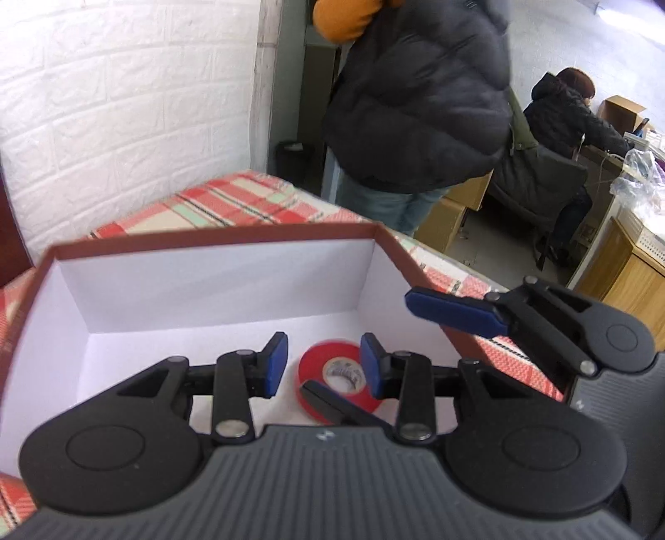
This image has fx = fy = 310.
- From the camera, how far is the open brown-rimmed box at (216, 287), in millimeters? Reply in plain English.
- From the viewpoint of this photo, the open brown-rimmed box at (216, 287) is 242 mm away.
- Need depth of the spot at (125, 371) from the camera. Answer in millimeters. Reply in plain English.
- In camera coordinates, the spot at (125, 371) has a depth of 215 mm.
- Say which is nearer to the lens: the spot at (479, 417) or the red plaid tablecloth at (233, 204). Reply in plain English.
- Depth-wise, of the spot at (479, 417) and the red plaid tablecloth at (233, 204), the nearer is the spot at (479, 417).
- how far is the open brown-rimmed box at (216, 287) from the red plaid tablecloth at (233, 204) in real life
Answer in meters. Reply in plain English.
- The distance from the red plaid tablecloth at (233, 204) to the open brown-rimmed box at (216, 287) is 0.230 m.
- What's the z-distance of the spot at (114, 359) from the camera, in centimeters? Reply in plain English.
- Looking through the camera, the spot at (114, 359) is about 22.1 cm away.
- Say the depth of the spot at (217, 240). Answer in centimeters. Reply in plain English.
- Measured from the camera, the spot at (217, 240) is 22.3 cm away.
